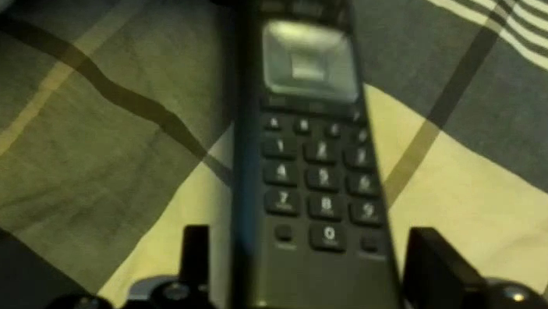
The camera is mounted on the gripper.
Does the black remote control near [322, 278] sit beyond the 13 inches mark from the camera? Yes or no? no
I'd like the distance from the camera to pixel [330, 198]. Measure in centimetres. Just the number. 16.5
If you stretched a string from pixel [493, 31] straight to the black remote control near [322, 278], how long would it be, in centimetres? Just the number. 20.6
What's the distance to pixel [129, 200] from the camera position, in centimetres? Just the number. 23.8
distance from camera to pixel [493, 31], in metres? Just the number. 0.305
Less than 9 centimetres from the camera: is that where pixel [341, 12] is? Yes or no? no
